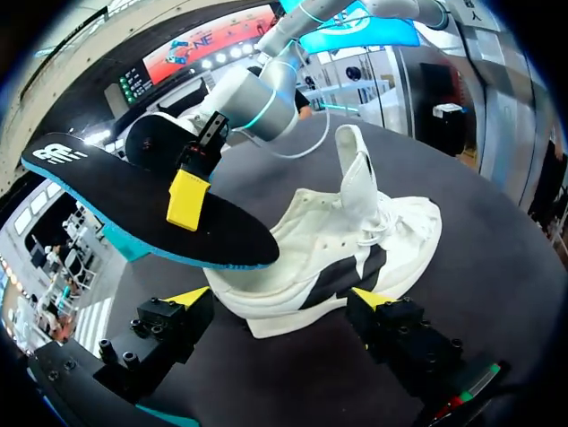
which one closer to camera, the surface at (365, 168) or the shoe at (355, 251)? It's the surface at (365, 168).
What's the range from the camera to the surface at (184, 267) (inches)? Around 13.3 in.
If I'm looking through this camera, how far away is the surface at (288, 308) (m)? 0.163 m from the camera.
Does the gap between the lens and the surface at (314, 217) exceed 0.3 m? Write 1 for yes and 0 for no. 0
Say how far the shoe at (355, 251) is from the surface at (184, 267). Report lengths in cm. 33.3 cm or so.
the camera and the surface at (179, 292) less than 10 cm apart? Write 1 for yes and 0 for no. 0
